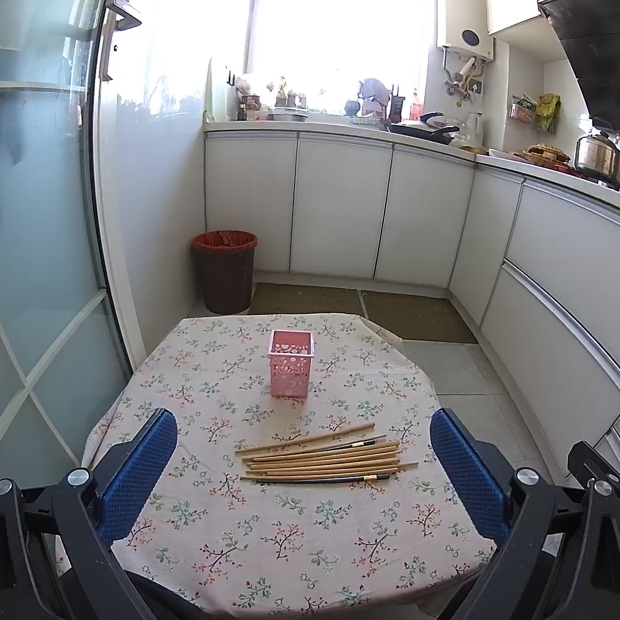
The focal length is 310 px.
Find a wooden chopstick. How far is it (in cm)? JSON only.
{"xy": [365, 425], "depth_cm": 51.1}
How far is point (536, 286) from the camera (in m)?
0.794
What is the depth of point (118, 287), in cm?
51.8
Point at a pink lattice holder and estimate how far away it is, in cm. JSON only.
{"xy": [289, 377], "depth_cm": 53.7}
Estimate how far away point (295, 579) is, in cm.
28.9
